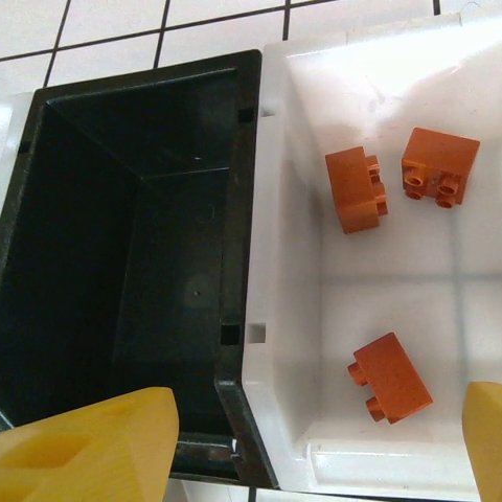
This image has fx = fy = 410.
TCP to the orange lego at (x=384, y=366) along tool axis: 6.3 cm
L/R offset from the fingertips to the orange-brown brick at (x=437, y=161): 5.8 cm to the right
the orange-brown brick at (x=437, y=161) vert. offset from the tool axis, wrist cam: 2.6 cm up
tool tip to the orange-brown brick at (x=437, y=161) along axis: 12.3 cm
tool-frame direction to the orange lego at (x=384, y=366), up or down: down
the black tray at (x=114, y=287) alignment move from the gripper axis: 11.1 cm to the left and 4.6 cm down
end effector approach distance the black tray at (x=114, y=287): 13.0 cm
